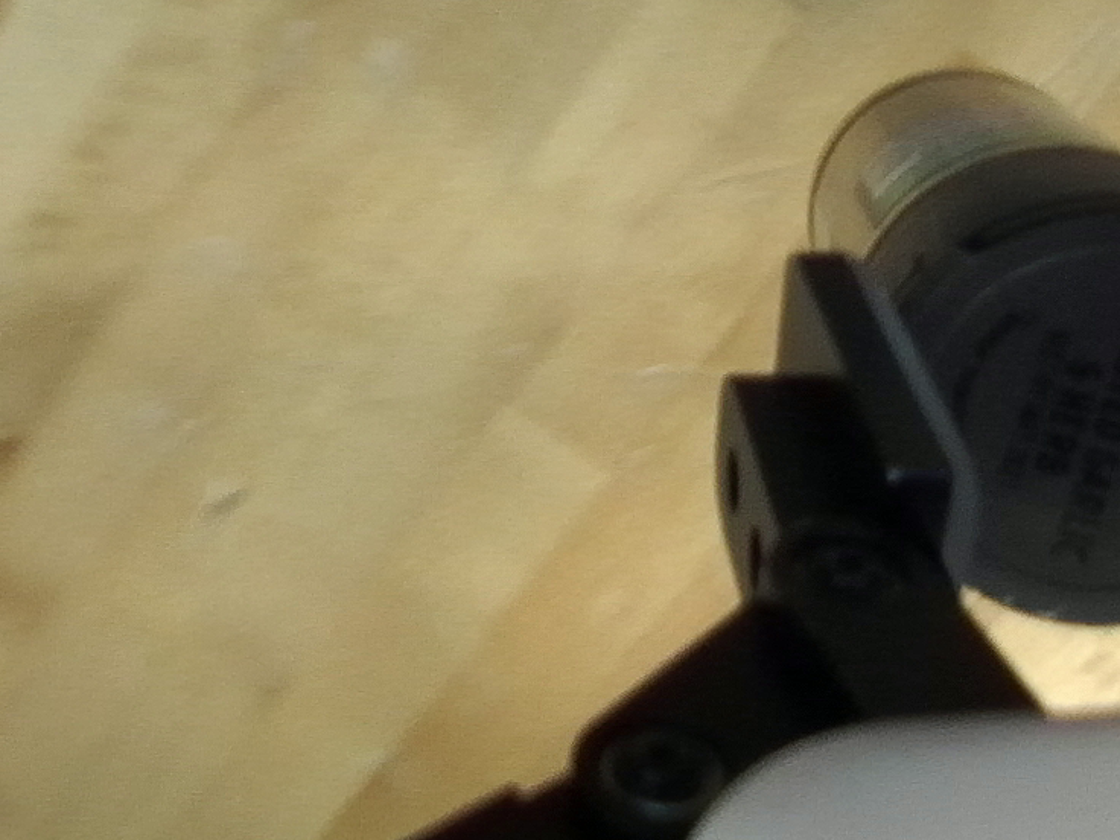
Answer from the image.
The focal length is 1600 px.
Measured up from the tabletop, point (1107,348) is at 7 inches.
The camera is 13 inches above the tabletop.
